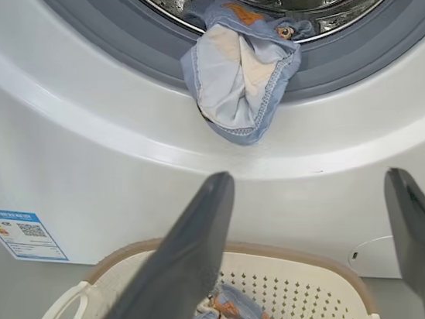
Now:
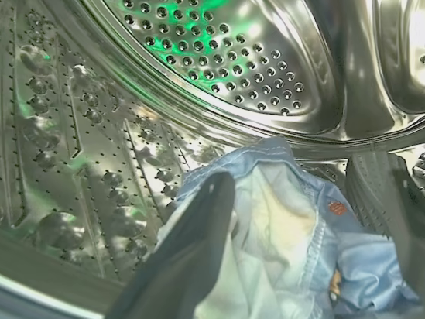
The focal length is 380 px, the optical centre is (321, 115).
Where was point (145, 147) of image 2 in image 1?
out of view
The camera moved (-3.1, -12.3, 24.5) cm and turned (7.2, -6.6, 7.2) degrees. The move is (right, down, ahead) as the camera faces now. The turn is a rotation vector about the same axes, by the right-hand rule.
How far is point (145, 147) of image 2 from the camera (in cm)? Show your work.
In image 1: out of view, so can't triangulate
Estimated depth ≈ 35.1 cm
